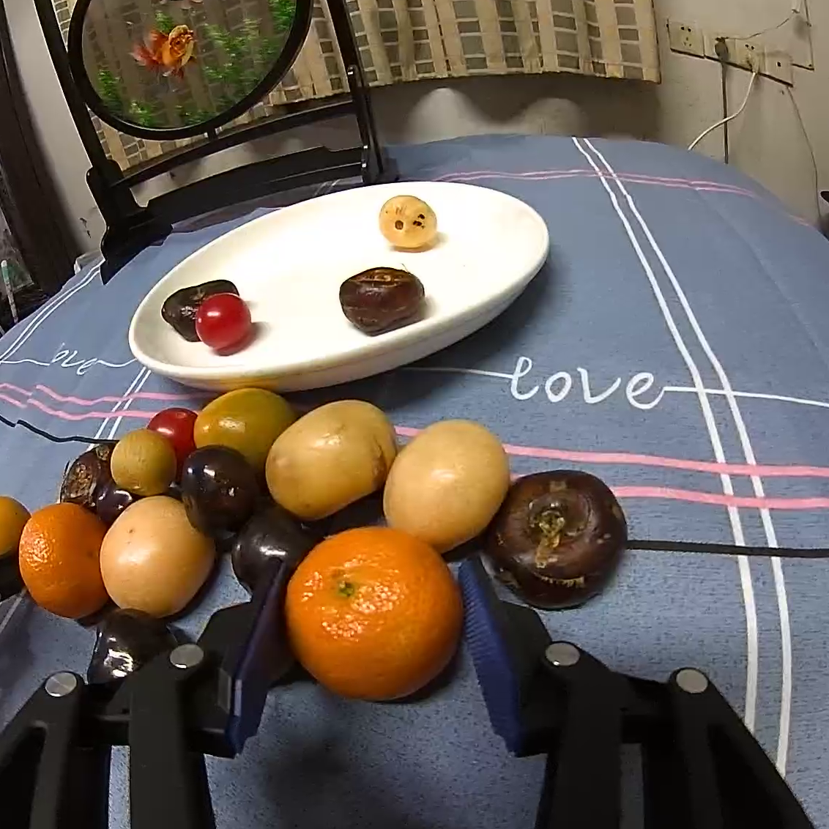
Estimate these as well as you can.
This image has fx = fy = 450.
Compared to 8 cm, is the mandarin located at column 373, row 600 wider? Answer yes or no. no
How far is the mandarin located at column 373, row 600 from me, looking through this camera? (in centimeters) approximately 9.8 cm
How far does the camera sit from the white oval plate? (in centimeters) approximately 31.6 cm
